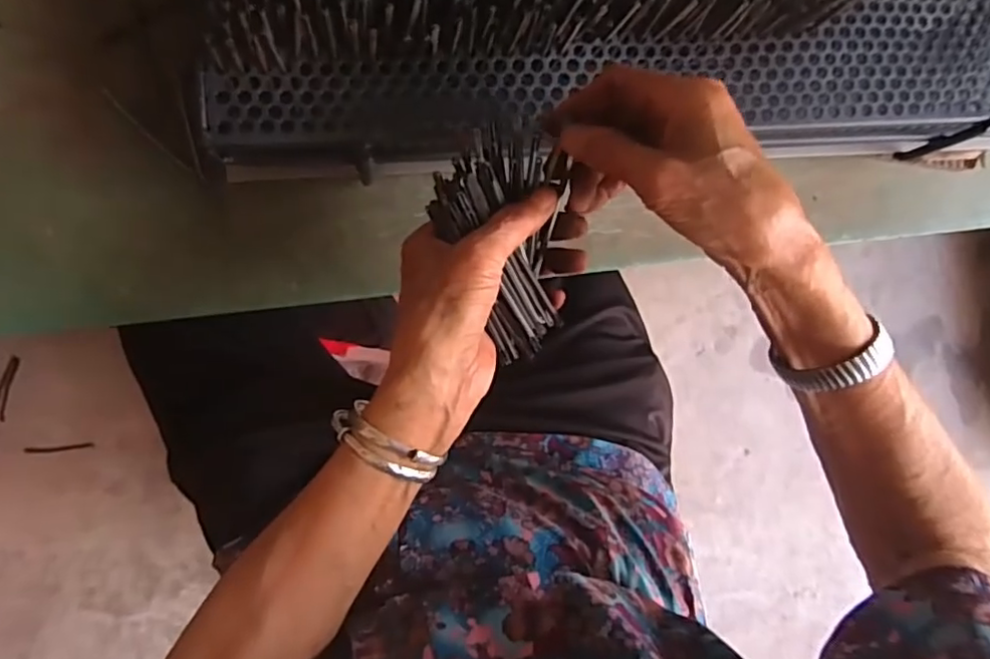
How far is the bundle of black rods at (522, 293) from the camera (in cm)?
33.9
